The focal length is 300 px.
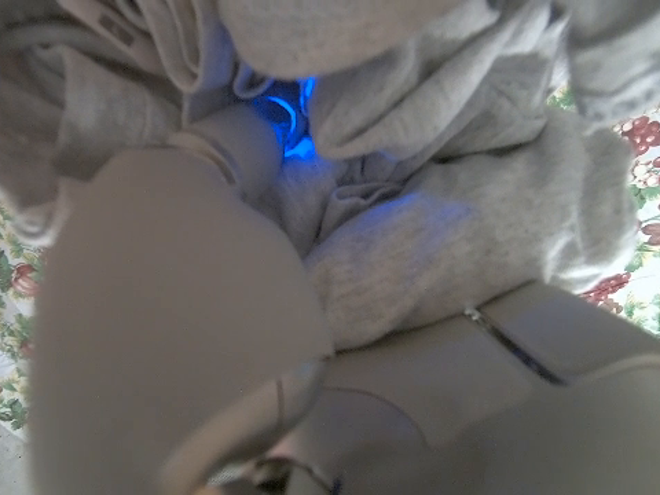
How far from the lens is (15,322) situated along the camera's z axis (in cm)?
63.1

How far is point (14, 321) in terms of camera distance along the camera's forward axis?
63.0 cm

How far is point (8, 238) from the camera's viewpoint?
56.6 centimetres

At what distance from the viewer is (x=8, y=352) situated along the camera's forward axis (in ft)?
2.182

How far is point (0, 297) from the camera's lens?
2.012ft
